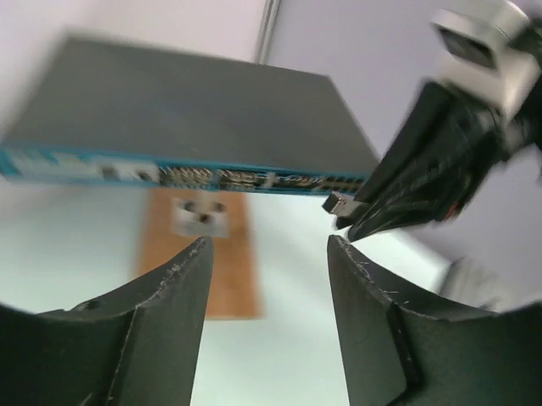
* **3D dist point x=321, y=380 to point x=189, y=108:** 46.6 centimeters.
* **depth to point x=189, y=108:** 43.2 centimeters.
* **line length point x=402, y=96 to point x=351, y=102:** 12.6 centimeters.
* **range point x=448, y=125 to point x=232, y=270:** 47.6 centimeters.
* **depth of point x=351, y=102:** 82.6 centimeters.
